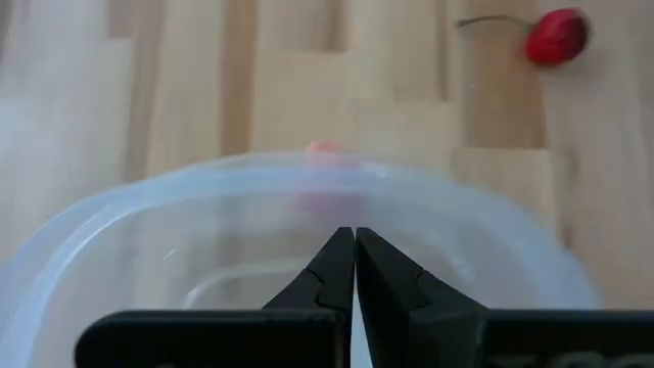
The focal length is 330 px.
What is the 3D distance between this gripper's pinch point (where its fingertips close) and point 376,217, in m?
0.03

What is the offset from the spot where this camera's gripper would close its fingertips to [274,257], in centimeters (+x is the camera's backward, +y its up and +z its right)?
(-2.8, -1.0, -3.3)

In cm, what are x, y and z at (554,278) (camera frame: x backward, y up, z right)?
(-13.6, -3.8, 9.3)

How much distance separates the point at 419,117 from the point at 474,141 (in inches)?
1.02

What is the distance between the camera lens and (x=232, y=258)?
13.8 cm

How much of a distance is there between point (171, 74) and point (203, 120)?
0.03m

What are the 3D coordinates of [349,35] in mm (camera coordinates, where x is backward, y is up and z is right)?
(-147, 68, 9)

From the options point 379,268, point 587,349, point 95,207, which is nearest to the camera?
point 587,349

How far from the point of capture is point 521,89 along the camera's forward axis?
14.6 cm

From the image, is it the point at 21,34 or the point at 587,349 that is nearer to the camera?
the point at 587,349

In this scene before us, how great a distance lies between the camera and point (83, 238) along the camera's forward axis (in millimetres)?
136

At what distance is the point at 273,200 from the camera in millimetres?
138

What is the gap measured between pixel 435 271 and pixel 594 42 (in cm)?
12.8

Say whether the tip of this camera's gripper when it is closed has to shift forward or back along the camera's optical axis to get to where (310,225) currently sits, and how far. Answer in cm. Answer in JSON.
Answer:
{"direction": "forward", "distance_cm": 2.9}

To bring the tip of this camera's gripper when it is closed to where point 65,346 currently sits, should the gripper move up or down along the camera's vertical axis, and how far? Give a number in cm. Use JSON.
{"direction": "down", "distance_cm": 4.4}

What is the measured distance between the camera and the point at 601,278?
134 mm

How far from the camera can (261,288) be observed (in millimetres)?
136

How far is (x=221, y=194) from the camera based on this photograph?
0.14m

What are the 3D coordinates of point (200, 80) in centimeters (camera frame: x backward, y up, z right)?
(-14.1, 4.6, -5.5)

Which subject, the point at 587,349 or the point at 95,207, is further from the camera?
the point at 95,207

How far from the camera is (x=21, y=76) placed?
0.14 metres

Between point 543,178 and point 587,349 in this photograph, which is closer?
point 587,349

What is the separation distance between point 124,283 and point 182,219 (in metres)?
0.04

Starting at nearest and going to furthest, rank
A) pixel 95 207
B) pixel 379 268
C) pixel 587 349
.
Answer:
pixel 587 349, pixel 379 268, pixel 95 207

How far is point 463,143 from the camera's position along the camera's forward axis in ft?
0.46

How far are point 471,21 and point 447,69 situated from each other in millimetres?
27
